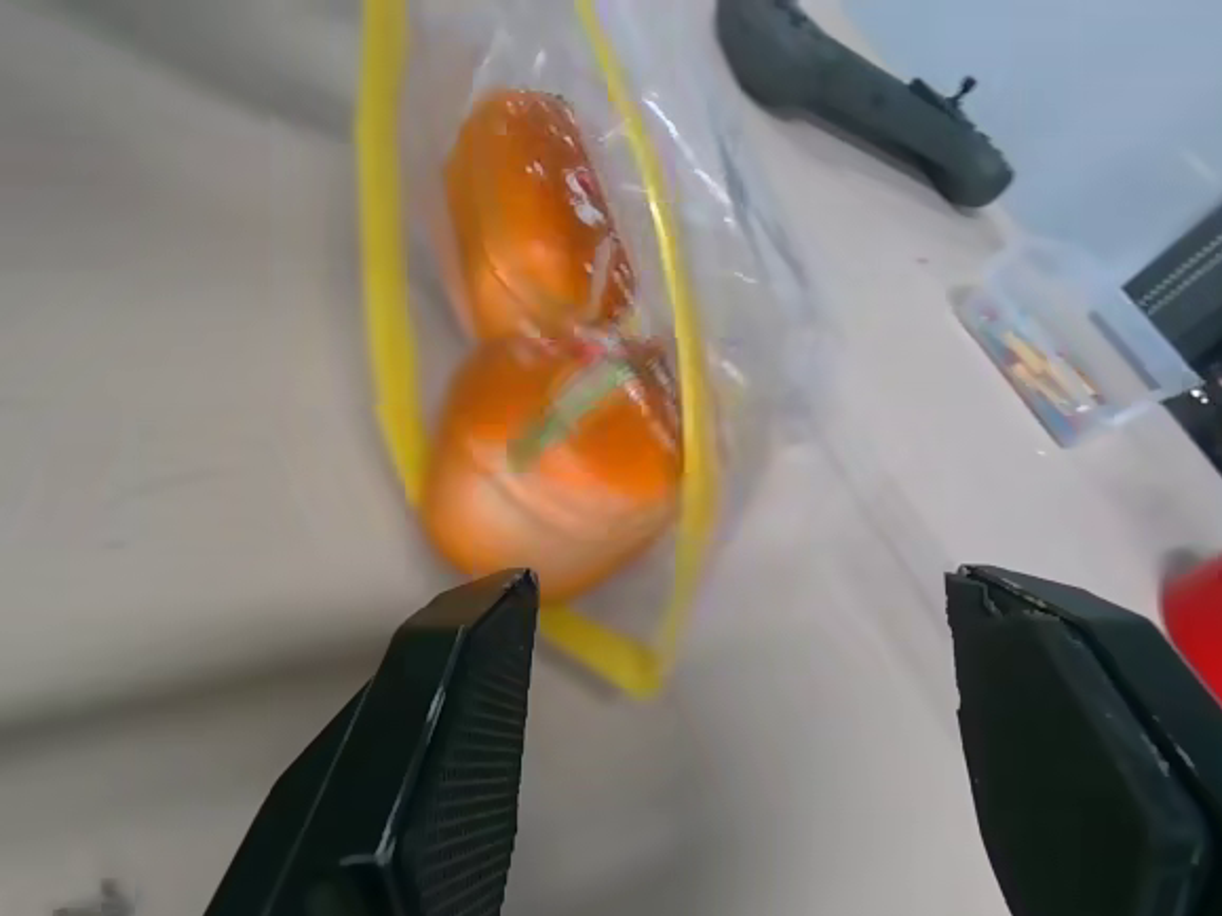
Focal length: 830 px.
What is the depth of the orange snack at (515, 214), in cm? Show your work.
Real size ≈ 2.8 cm
Endpoints: (455, 227), (604, 196)
Size in pixels = √((604 - 455)² + (227 - 196)²) = 152 px
Depth = focal length × real size / size in pixels = 830 × 2.8 / 152 = 15.3 cm
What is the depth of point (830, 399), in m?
0.28
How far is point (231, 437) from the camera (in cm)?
14.3
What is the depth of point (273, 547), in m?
0.14
